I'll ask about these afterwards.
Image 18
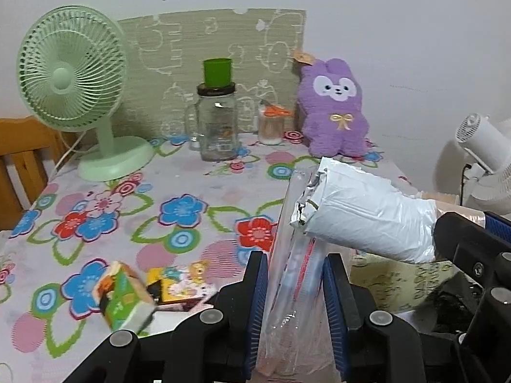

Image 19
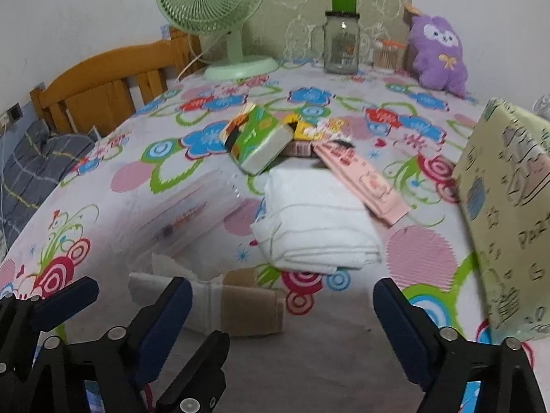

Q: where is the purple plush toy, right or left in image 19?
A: Right.
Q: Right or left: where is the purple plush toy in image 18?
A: Right.
